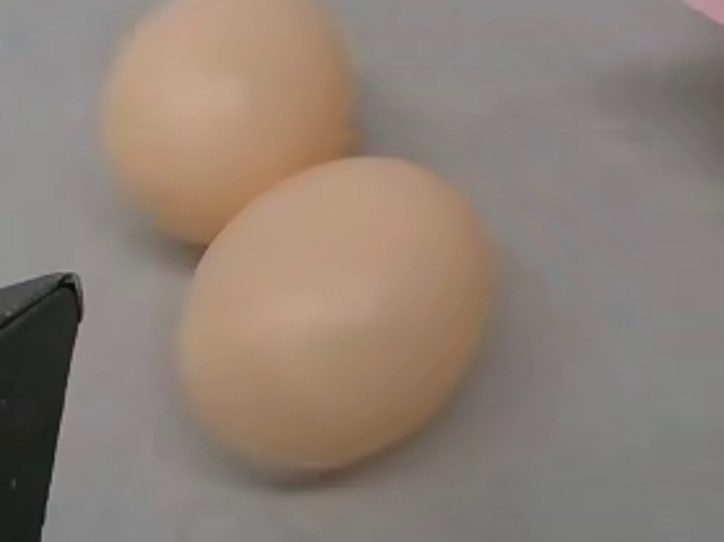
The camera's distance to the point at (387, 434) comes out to 139 millimeters.
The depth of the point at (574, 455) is 150 millimeters.
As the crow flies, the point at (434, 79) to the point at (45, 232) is 77 millimeters.
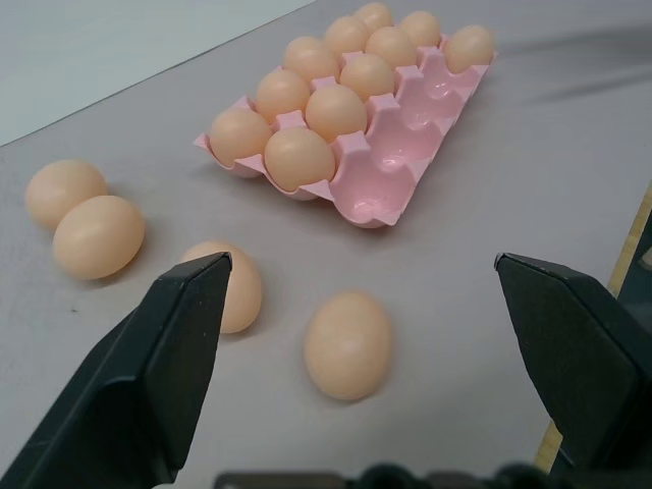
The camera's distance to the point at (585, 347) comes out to 70 millimeters.
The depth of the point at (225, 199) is 249 millimeters.
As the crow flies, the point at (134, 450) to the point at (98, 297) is 166 millimeters.
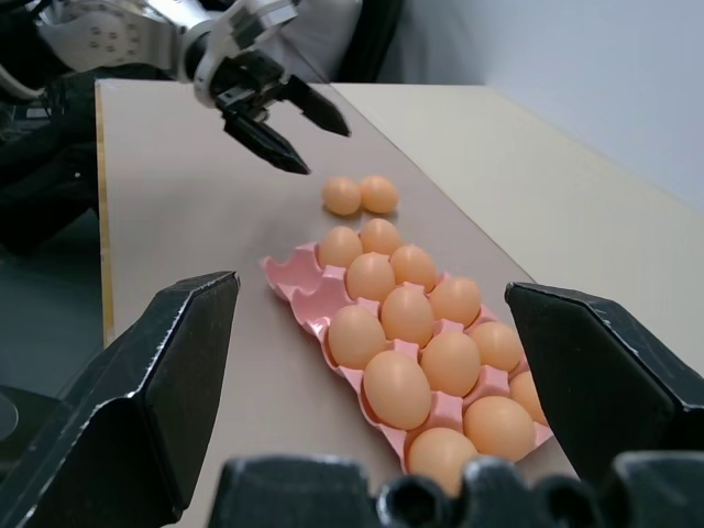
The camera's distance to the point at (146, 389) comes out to 56 millimeters.
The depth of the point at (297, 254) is 372 millimeters.
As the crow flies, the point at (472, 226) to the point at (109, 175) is 407 millimeters.
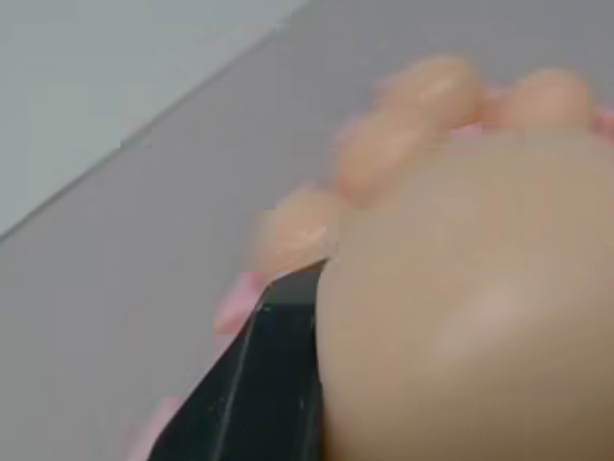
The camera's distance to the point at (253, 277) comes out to 213 millimeters.
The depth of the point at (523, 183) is 69 millimeters.
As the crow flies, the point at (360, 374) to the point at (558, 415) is 17 millimeters.
